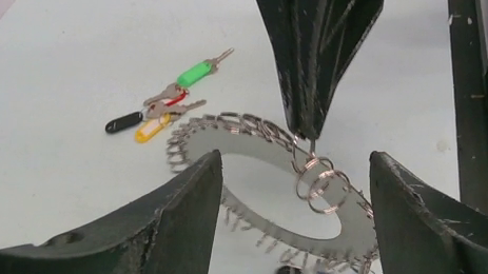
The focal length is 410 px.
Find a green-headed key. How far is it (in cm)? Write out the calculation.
Position in the image: (207, 66)
Edge pixels: (177, 84), (230, 54)
Size in the image = √((230 - 177)² + (84 - 54)²) = 61 px
Physical size ≈ 7.9 cm
Distance from the camera = focal length · physical size / size in the image = 410 · 7.9 / 61 = 53.1 cm
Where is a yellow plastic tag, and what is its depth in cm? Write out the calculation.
Position in the image: (151, 128)
Edge pixels: (136, 140), (168, 114)
Size in the image = √((168 - 136)² + (140 - 114)²) = 41 px
Physical size ≈ 4.8 cm
Distance from the camera = focal length · physical size / size in the image = 410 · 4.8 / 41 = 48.0 cm
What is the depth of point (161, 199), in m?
0.099
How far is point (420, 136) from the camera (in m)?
0.446
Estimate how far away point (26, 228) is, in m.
0.445
